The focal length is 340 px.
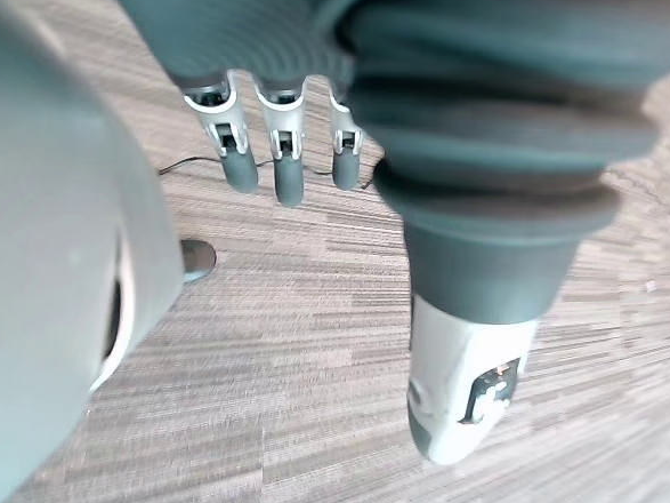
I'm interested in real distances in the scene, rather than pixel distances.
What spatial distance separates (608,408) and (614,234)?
2.174ft

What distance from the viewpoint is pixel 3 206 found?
11.3 cm

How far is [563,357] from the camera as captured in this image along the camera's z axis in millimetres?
1081

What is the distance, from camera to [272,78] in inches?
3.16

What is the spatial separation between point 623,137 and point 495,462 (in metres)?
1.08

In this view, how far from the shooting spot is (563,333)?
3.594ft

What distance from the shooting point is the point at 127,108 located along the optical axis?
55.6cm

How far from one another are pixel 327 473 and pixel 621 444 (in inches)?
48.99

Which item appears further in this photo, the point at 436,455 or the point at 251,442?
the point at 251,442

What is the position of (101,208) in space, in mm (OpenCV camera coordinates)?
(-112, -20, 172)

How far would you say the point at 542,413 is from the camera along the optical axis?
1.00 metres

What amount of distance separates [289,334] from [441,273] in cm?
60.6

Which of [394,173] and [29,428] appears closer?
[394,173]

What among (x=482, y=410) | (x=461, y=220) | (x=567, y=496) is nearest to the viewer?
(x=461, y=220)

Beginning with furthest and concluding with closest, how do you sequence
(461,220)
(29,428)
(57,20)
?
(57,20)
(29,428)
(461,220)

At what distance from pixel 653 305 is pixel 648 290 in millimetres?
73

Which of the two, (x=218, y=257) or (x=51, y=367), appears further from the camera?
(x=218, y=257)

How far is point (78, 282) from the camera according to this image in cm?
14.7

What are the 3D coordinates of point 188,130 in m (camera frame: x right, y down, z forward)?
(-0.243, -0.200, 0.597)

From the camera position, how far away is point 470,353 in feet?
0.25

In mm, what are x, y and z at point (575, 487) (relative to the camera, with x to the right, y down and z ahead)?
(763, 746, 1042)

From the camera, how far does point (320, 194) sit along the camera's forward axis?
0.71 metres

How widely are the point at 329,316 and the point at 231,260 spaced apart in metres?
0.22
